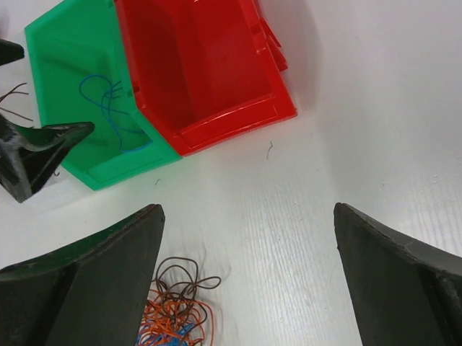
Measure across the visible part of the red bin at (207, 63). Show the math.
True size ≈ 12.5 cm
Edge pixels: (132, 81), (279, 51)
Apparent size = √((279 − 132)² + (81 − 51)²) = 150 px
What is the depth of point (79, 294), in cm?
7.7
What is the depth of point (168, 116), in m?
0.284
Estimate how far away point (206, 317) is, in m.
0.321
